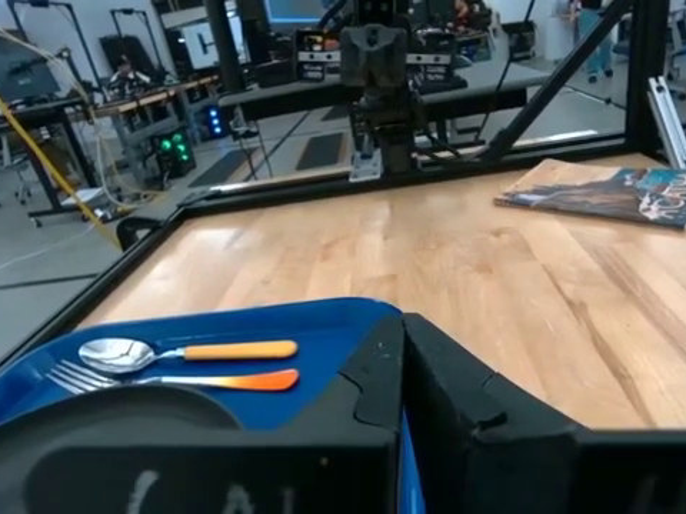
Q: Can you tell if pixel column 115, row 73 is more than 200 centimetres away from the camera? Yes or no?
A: Yes
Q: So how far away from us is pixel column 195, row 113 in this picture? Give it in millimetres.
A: Roughly 6211 millimetres
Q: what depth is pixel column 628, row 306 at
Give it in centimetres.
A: Roughly 36 centimetres
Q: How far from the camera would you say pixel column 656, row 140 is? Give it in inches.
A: Roughly 26 inches
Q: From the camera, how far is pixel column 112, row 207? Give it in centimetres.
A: Roughly 474 centimetres
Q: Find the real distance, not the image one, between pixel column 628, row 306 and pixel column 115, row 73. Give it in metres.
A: Roughly 5.86 metres
